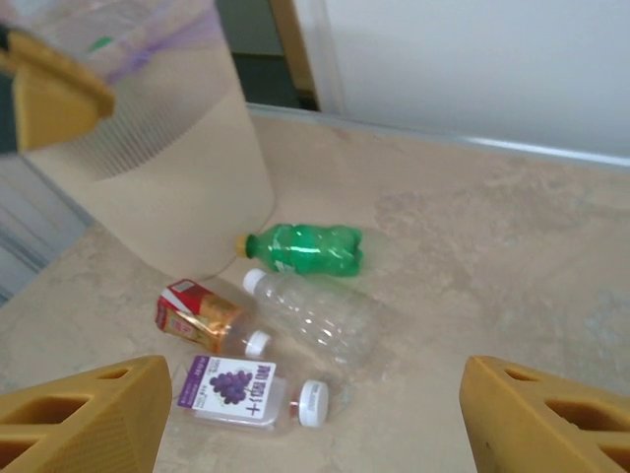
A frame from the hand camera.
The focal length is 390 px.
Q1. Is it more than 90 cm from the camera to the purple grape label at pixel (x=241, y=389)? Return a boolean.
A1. False

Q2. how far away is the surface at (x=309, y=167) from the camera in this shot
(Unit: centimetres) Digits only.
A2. 63.6

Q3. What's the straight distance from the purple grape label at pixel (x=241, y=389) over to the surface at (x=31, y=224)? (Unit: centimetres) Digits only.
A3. 53.2

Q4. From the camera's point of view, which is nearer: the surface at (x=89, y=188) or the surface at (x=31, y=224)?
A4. surface at (x=89, y=188)

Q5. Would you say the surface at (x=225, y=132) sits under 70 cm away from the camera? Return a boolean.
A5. True

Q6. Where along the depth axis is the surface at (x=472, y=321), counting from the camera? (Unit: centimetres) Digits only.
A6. 40.2

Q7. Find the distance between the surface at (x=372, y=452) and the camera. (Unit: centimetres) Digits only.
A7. 34.5

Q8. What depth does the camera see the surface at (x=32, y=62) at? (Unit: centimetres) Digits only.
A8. 23.0

